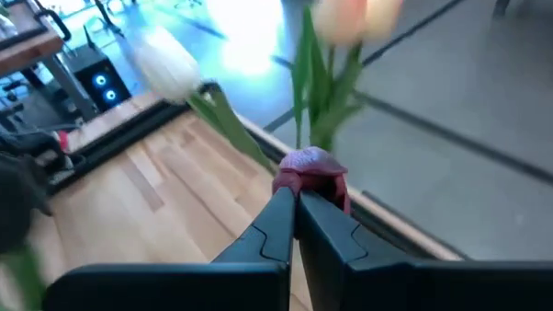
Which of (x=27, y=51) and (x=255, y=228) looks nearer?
(x=255, y=228)

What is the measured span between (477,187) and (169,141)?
1.361 meters

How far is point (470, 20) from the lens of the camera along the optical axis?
2.310m

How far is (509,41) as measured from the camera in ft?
6.691

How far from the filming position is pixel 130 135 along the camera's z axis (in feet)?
2.079

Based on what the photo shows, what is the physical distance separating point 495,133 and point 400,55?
2.984 ft

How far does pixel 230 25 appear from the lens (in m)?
3.122

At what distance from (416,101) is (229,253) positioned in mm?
1978

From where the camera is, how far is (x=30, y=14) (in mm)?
1525

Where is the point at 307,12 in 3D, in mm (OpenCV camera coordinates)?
(25, -116, 239)

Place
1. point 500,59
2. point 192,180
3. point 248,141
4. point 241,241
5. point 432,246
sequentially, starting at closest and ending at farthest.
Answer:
point 241,241 < point 248,141 < point 432,246 < point 192,180 < point 500,59

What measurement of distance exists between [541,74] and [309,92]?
87.95 inches

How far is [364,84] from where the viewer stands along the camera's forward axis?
6.611 feet

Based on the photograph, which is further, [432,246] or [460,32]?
[460,32]

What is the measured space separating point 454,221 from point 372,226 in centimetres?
108.3

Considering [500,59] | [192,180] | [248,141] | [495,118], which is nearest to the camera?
[248,141]

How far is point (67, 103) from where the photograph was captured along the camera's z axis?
77.35 inches

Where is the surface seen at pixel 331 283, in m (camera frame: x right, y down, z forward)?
(0.012, 0.029, 0.068)

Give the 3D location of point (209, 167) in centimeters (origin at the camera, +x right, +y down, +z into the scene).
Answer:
(-12.2, 2.2, 54.6)

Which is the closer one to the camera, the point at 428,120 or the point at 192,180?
the point at 192,180

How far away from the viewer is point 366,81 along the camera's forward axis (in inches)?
80.11

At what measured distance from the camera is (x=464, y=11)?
7.962 feet

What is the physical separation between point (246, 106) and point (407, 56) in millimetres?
1211
